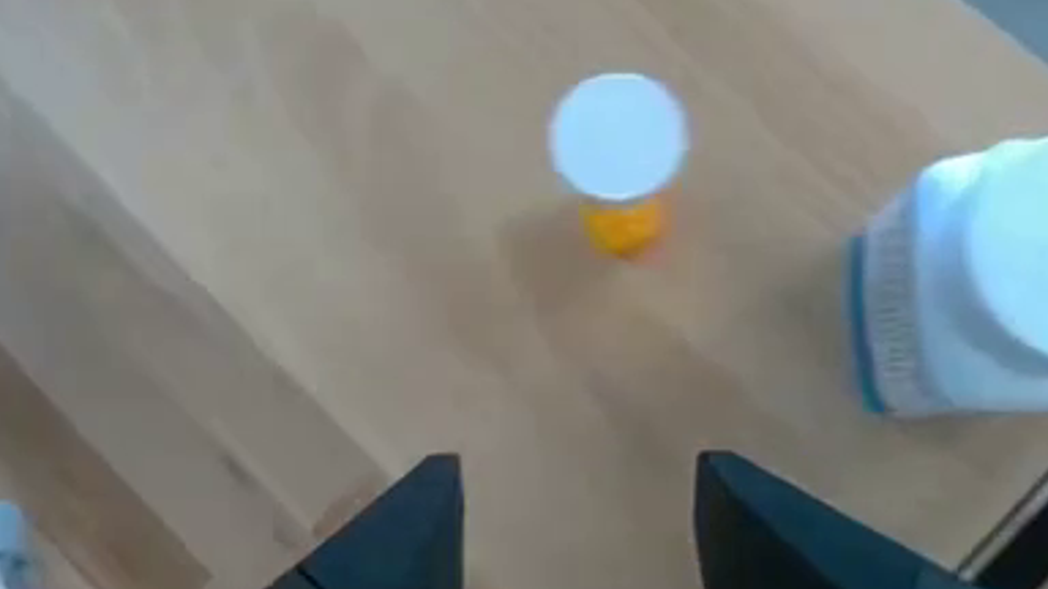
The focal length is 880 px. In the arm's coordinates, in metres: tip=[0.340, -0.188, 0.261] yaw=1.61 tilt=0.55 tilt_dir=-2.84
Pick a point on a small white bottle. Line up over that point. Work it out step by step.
Small white bottle: at (1041, 268)
Where the gripper would land: (622, 485)
Offset right in the picture ≈ 0.069 m
Offset up in the picture ≈ 0.034 m
Picture right, in the arm's axes = (cos(yaw), sin(yaw)) = (cos(1.61), sin(1.61)) = (-0.039, 0.999)
Picture up, in the arm's axes = (-sin(yaw), cos(yaw)) = (-0.999, -0.039)
Move = offset right × picture right + offset up × picture up = 0.069 × (-0.039, 0.999) + 0.034 × (-0.999, -0.039) = (-0.037, 0.068) m
Goal = tip + move = (0.340, -0.188) + (-0.037, 0.068) = (0.303, -0.120) m
Distance to move = √((-0.037)² + 0.068²) = 0.077 m
Lined up before moving (within 0.02 m)? 0.077 ≥ 0.02, so no
